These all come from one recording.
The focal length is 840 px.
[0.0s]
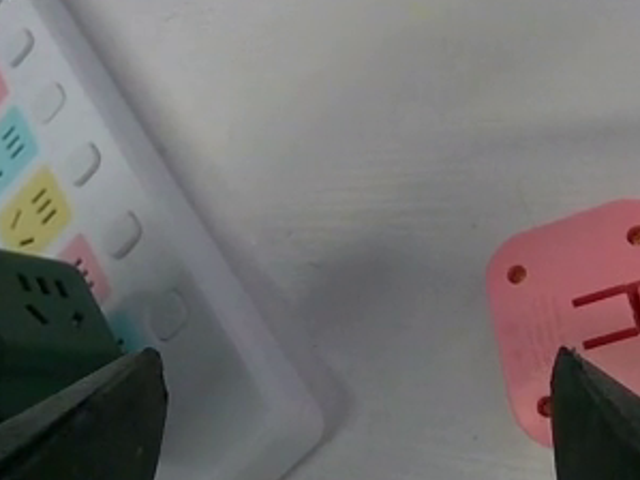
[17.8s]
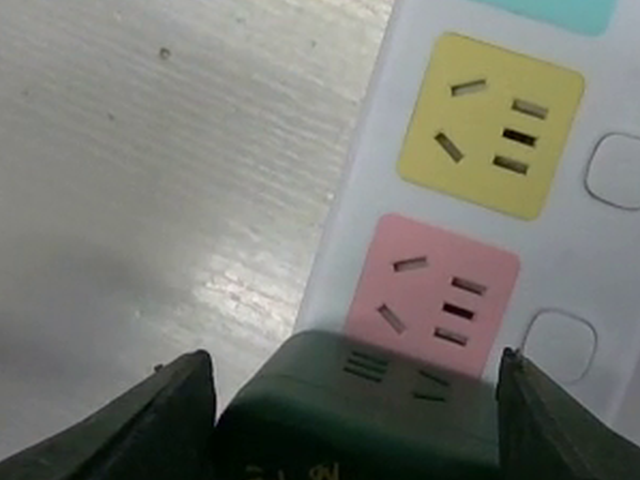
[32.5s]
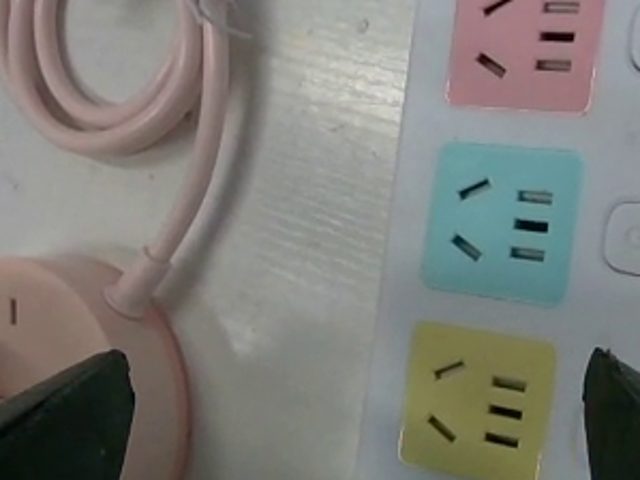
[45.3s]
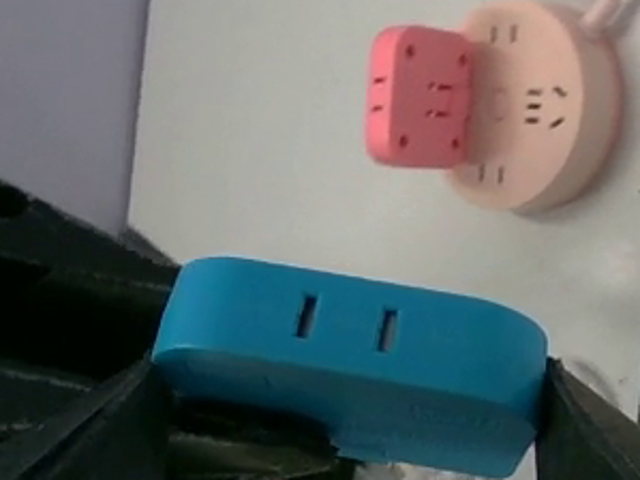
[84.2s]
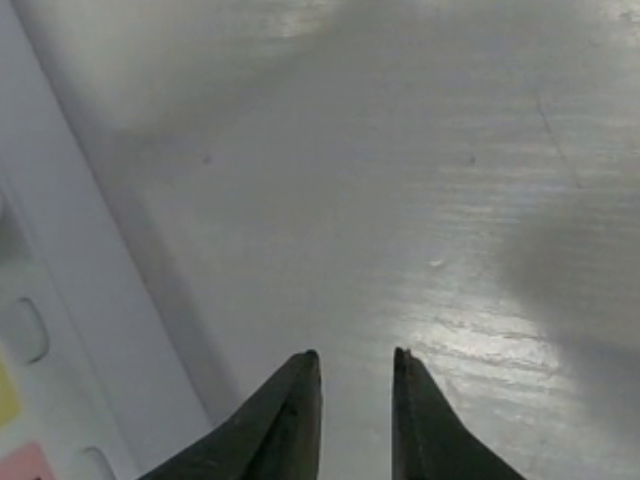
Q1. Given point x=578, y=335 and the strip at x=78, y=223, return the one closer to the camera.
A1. point x=578, y=335

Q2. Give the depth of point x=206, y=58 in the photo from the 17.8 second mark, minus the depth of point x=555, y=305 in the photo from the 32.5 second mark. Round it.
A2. 2 in

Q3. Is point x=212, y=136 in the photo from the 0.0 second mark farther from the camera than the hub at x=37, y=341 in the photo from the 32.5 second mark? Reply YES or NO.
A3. YES

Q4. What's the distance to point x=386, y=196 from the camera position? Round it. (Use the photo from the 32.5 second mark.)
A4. 9 in

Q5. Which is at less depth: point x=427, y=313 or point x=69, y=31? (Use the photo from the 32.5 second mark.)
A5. point x=427, y=313

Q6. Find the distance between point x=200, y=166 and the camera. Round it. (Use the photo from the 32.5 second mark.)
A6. 10 in

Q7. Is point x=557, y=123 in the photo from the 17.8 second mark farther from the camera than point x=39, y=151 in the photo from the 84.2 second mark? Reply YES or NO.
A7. NO

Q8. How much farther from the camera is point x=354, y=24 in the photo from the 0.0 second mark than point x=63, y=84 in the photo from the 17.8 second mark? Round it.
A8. 4 in

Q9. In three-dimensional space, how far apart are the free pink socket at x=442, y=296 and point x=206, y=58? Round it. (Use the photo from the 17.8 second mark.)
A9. 4 in

